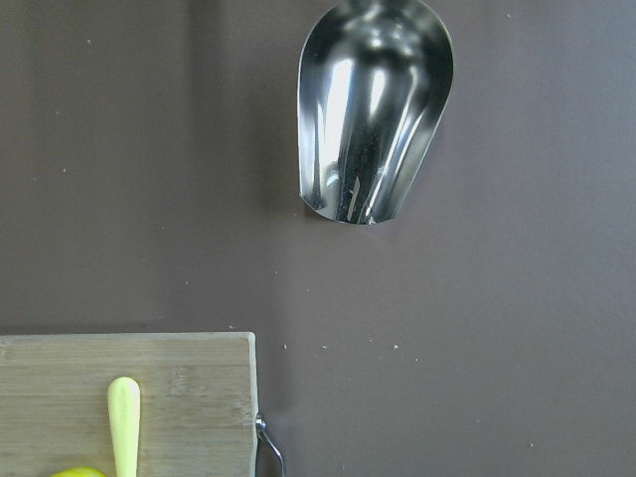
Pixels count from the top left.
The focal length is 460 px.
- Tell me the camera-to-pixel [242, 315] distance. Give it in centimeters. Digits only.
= 34.0
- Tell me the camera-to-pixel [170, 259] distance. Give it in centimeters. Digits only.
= 34.1
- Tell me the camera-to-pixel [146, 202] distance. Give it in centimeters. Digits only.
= 34.0
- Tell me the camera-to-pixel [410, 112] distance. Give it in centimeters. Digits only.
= 30.2
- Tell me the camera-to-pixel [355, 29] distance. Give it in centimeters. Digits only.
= 29.2
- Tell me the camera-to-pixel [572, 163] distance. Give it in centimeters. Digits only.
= 32.3
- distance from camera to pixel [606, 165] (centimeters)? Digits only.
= 32.2
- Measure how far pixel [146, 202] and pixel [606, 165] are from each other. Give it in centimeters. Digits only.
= 33.1
